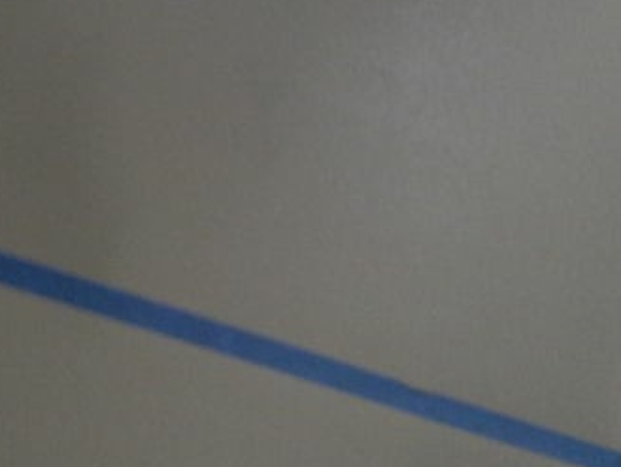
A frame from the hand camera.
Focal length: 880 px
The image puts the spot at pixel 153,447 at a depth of 24.2 cm.
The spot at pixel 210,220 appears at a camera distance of 25.5 cm.
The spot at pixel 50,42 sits 24.5 cm from the camera.
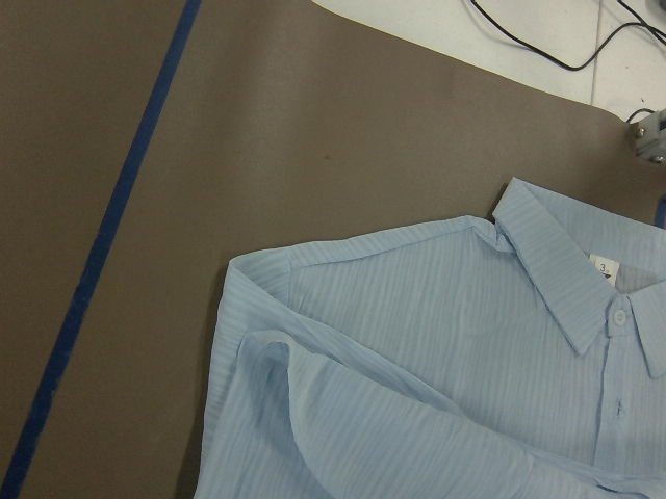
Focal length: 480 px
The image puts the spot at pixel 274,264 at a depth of 31.5 cm.
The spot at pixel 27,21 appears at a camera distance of 31.5 cm.
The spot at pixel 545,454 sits 32.9 cm from the camera.
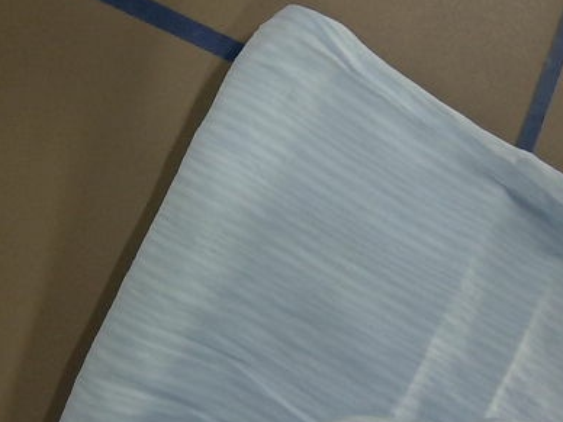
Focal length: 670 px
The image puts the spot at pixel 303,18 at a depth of 29.7 cm.
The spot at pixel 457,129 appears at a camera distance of 31.8 cm.
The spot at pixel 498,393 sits 32.8 cm from the camera.
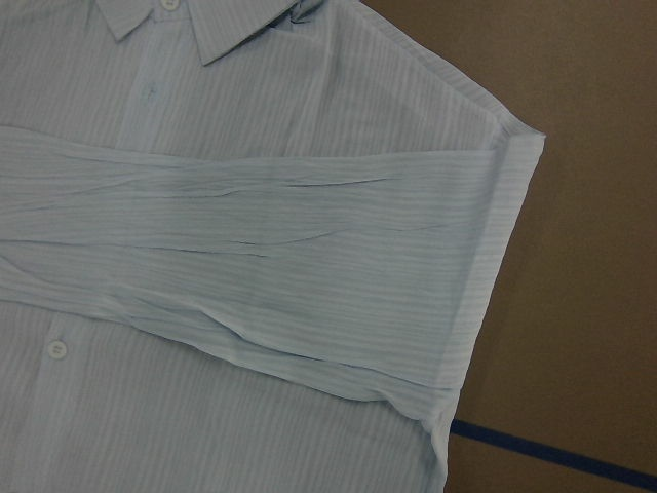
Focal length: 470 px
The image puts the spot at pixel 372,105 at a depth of 33.0 cm.
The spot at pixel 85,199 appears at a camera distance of 33.1 cm.
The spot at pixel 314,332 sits 31.8 cm from the camera.
